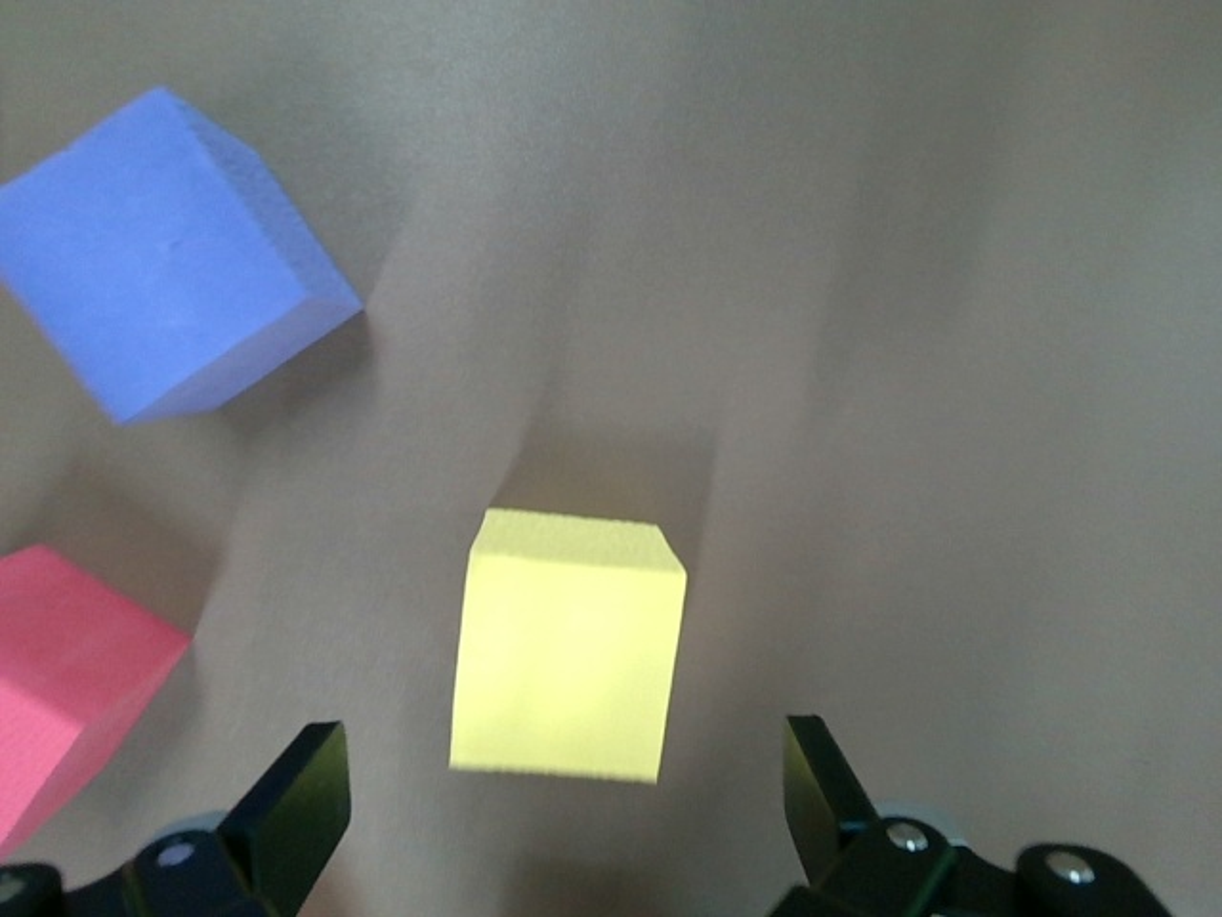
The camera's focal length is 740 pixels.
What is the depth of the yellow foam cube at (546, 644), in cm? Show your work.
Real size ≈ 5.9 cm
Edge pixels: (460, 636), (674, 658)
Size in the image = √((674 − 460)² + (658 − 636)²) = 215 px
Distance from the camera = focal length × real size / size in the image = 740 × 5.9 / 215 = 20.3 cm
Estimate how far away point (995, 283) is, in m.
0.26
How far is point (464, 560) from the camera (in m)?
0.26
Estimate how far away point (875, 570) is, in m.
0.27
